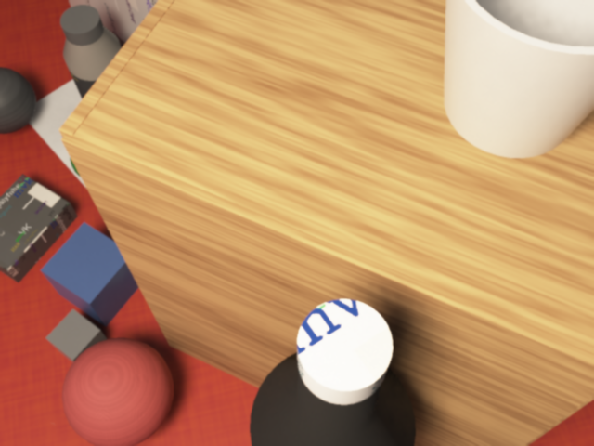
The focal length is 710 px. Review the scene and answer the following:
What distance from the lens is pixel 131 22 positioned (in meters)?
0.584

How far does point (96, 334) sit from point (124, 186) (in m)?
0.236

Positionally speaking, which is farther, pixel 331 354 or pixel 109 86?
pixel 109 86

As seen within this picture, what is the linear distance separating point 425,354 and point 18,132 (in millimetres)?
460

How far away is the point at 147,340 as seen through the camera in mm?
540

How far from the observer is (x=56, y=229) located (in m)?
0.571

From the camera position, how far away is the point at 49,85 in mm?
656

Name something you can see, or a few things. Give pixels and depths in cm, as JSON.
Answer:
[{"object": "box", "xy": [30, 225], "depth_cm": 55.9}, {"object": "cube", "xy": [74, 335], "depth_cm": 51.3}, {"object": "ball", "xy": [117, 392], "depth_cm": 44.9}, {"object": "bottle", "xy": [335, 386], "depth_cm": 21.8}]

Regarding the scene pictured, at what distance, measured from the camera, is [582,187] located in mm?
285

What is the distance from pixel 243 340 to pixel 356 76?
0.621 feet

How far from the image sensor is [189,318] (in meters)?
0.444

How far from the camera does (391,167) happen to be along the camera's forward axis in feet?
0.951

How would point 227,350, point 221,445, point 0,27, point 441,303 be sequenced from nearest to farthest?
1. point 441,303
2. point 227,350
3. point 221,445
4. point 0,27

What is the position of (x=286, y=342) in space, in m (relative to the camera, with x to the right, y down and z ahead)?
(-0.006, 0.066, 0.395)

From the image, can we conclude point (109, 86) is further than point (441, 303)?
Yes

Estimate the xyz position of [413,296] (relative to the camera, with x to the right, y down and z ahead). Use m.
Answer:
(0.044, 0.028, 0.271)

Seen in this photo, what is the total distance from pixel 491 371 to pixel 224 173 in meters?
0.138

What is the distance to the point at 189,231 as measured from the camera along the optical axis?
0.320 meters
